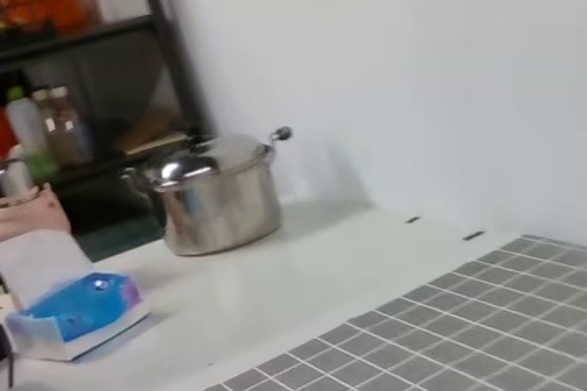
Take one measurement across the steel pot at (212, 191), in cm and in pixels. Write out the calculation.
Actual span ≈ 18.4 cm
Opposite edges: (205, 140), (218, 251)
Apparent span = √((218 − 205)² + (251 − 140)²) = 112 px
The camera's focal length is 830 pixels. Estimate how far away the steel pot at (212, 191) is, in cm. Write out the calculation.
Depth = focal length × actual span ÷ apparent span = 830 × 18.4 ÷ 112 = 136.4 cm
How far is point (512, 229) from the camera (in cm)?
107.4
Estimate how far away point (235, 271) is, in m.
1.171
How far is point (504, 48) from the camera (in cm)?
96.6
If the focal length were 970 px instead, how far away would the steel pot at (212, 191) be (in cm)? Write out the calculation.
Depth = focal length × actual span ÷ apparent span = 970 × 18.4 ÷ 112 = 159.4 cm
